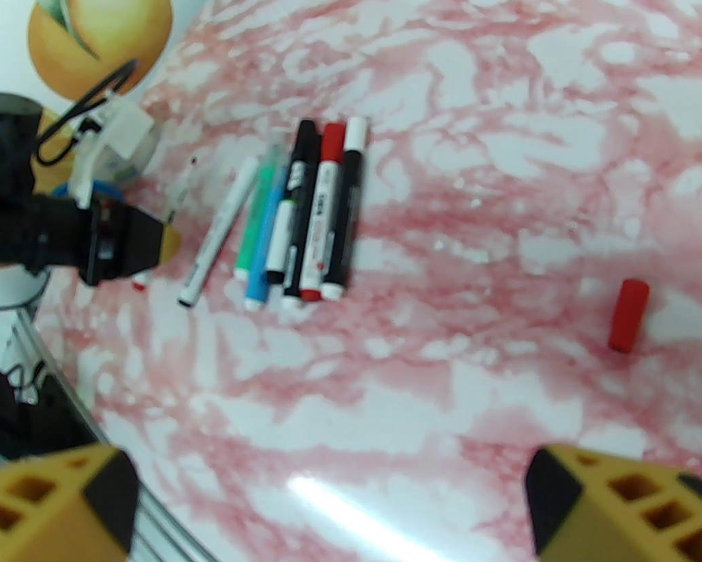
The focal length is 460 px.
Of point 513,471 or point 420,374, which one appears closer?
point 513,471

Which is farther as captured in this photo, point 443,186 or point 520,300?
point 443,186

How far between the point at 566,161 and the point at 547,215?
1.59 inches

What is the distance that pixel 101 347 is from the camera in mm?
442

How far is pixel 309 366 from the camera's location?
1.013 ft

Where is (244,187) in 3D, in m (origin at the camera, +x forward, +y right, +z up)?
(0.386, -0.093, 0.081)

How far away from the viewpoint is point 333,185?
33.1 cm

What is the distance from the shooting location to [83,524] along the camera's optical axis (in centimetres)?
6.6

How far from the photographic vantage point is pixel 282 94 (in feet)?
1.371

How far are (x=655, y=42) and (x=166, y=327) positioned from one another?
48.4cm

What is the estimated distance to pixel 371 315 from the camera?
0.979ft

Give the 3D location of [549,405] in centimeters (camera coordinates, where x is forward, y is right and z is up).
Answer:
(22.7, 10.9, -6.9)

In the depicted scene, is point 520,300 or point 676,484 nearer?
point 676,484

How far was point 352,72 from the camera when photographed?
1.252 ft

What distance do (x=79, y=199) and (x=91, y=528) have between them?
1.010ft

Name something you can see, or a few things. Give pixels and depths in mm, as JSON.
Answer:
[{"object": "glossy pink-marbled table", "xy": [503, 101], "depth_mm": 298}, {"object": "short red cylindrical cap", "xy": [628, 314], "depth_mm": 208}]

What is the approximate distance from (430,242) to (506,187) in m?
0.062

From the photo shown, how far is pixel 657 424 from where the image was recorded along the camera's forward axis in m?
0.191
